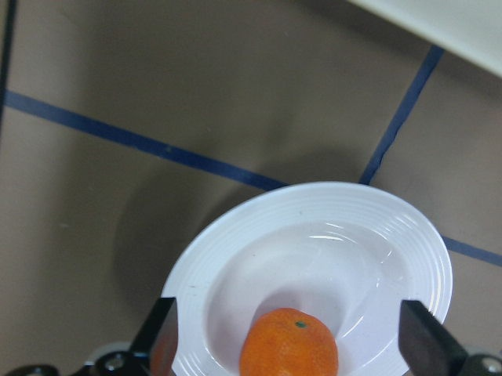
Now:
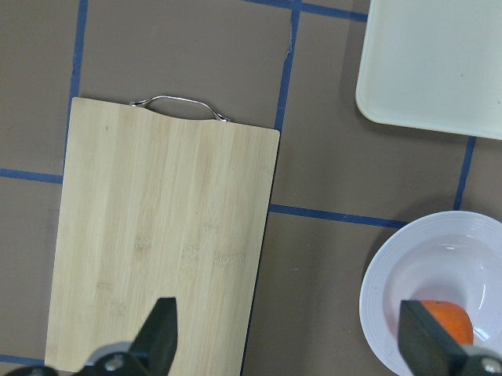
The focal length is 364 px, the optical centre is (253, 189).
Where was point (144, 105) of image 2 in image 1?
out of view
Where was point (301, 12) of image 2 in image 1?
out of view
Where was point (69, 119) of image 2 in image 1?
out of view
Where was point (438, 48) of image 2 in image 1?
out of view
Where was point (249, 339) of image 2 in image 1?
out of view
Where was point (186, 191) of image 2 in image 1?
out of view
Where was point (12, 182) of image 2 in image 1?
out of view
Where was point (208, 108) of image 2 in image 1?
out of view
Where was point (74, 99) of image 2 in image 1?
out of view
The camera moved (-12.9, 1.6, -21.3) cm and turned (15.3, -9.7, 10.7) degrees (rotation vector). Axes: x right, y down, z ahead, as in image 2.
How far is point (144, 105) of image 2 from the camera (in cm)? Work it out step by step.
Match in image 1: out of view, so can't triangulate
Depth by eye ~ 42.8 cm
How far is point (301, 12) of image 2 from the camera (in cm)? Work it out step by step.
Match in image 1: out of view, so can't triangulate
Depth by eye ~ 42.6 cm
